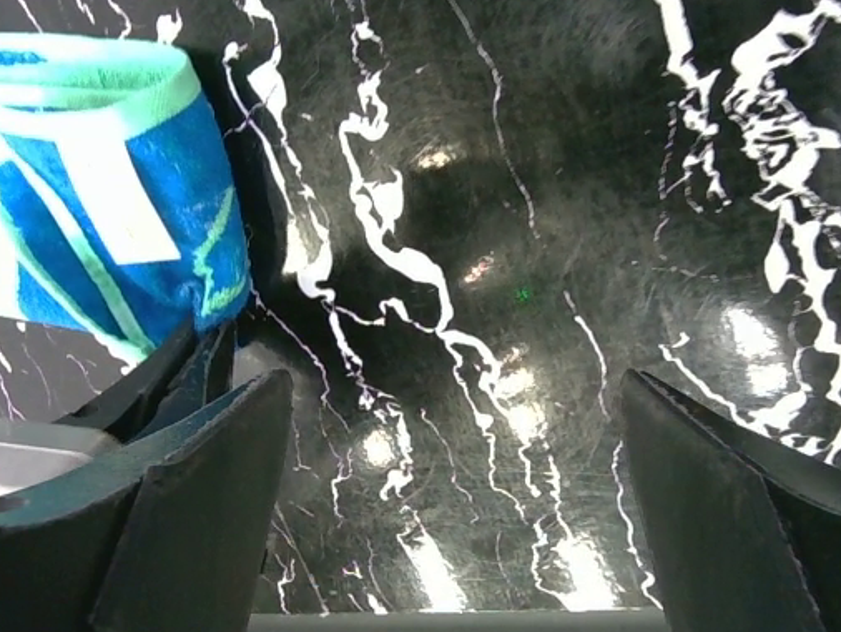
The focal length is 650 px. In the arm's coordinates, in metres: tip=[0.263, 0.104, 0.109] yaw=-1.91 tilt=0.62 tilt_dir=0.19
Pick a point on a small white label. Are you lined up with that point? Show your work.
Small white label: at (97, 162)
Going straight down, the gripper lands at: (548, 267)
Gap right in the picture ≈ -0.152 m
Gap up in the picture ≈ 0.038 m
Picture right, in the arm's axes = (cos(yaw), sin(yaw)) = (cos(-1.91), sin(-1.91)) = (-0.333, -0.943)
Picture up, in the arm's axes = (-sin(yaw), cos(yaw)) = (0.943, -0.333)
Move = gap right × picture right + gap up × picture up = -0.152 × (-0.333, -0.943) + 0.038 × (0.943, -0.333) = (0.086, 0.131) m
Goal = tip + move = (0.263, 0.104) + (0.086, 0.131) = (0.349, 0.235) m
Length of the move = √(0.086² + 0.131²) = 0.157 m
Lined up (within 0.02 m)? 0.157 ≥ 0.02, so no
